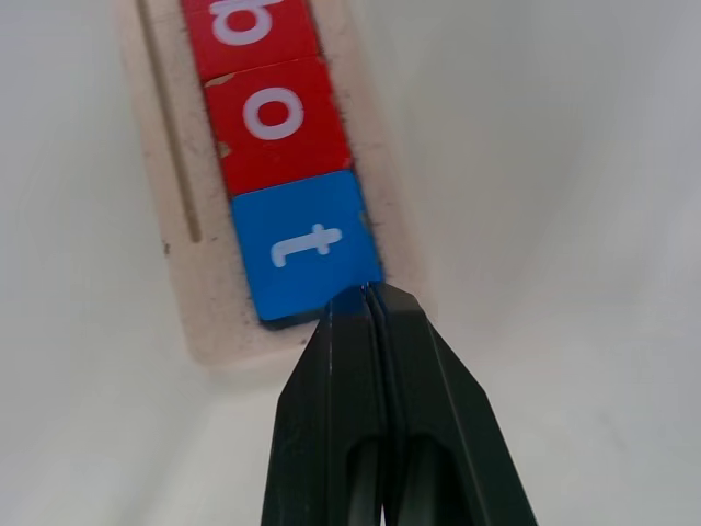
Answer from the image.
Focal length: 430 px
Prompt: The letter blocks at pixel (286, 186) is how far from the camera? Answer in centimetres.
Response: About 10.4 cm.

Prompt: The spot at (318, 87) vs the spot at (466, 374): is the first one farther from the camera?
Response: Yes.

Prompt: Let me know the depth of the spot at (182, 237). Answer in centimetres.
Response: About 10.4 cm.

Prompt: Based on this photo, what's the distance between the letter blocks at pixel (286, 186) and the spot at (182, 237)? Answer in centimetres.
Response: About 2.8 cm.

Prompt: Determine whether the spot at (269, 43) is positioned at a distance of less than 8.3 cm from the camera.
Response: No.

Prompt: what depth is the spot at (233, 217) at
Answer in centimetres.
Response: About 10.3 cm.

